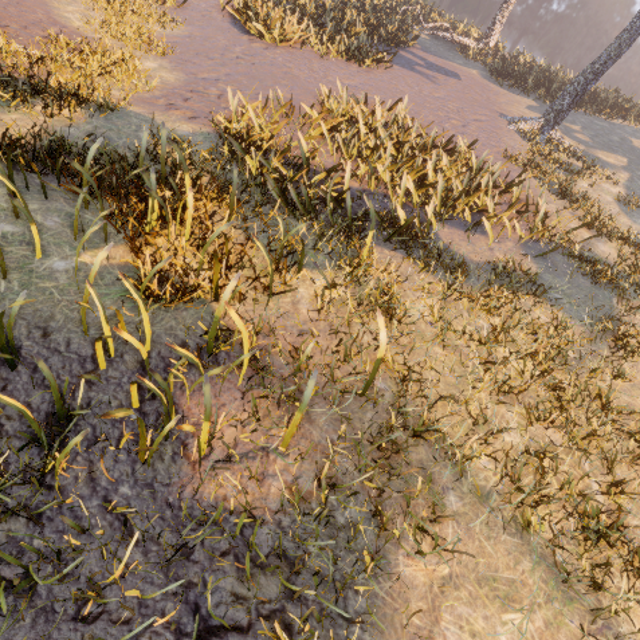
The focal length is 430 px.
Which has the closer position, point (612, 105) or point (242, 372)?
point (242, 372)

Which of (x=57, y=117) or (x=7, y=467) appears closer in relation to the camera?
(x=7, y=467)

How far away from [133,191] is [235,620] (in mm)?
5367

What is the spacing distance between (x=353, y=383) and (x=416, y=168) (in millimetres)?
6184

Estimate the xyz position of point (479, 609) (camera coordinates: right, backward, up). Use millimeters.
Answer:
(1352, -3429, -2459)

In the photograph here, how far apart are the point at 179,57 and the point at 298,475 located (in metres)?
13.1

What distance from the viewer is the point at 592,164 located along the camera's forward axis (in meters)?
16.4

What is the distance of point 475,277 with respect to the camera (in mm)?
7822

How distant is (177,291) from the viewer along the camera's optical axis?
505 centimetres

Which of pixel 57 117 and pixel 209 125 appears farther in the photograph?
pixel 209 125

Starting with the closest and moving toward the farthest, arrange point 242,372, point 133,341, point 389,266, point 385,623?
point 385,623, point 133,341, point 242,372, point 389,266

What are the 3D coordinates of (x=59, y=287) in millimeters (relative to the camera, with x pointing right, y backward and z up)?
(-2823, -4789, 332)

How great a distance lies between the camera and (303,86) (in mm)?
13047

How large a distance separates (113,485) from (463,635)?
3.06 meters

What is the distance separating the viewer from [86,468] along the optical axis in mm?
3442

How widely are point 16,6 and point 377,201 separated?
10.4m

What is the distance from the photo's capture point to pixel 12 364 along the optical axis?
3.87 metres

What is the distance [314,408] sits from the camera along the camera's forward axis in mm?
4563

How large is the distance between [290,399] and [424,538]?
5.99 ft

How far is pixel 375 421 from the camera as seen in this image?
4299 mm

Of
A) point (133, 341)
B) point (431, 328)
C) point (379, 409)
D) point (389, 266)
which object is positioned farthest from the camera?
point (389, 266)

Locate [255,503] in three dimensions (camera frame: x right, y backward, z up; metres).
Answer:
(-0.55, -3.61, -1.59)

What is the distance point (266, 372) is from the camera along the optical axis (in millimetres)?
4513
